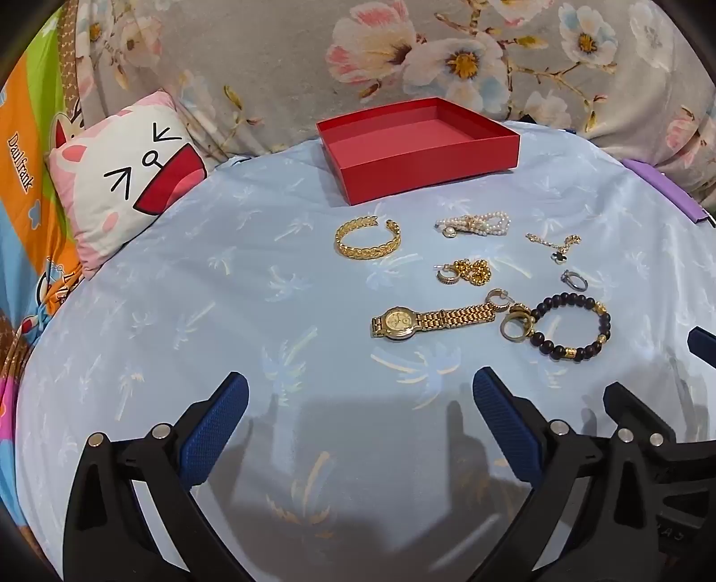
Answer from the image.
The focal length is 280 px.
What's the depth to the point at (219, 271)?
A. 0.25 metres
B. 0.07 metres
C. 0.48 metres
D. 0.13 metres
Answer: A
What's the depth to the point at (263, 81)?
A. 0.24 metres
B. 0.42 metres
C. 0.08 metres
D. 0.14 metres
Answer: B
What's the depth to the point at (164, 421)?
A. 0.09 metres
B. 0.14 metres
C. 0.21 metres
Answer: B
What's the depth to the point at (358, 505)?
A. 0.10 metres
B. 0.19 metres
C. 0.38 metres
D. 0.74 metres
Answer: A
